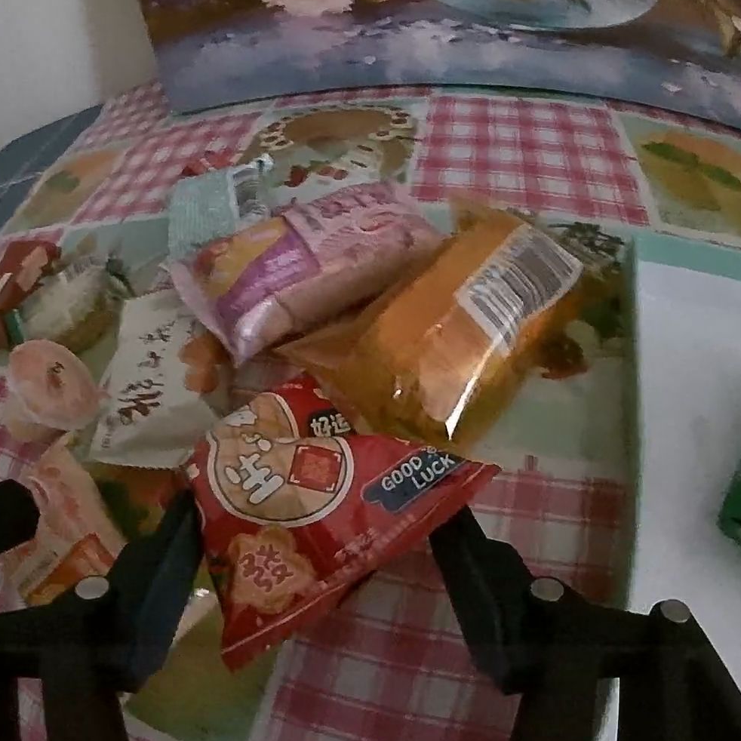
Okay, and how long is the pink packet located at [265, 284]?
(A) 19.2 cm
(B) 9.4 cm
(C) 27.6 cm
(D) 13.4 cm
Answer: B
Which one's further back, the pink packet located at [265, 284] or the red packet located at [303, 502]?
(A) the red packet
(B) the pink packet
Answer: B
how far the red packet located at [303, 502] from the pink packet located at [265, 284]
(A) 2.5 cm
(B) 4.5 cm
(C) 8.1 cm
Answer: C
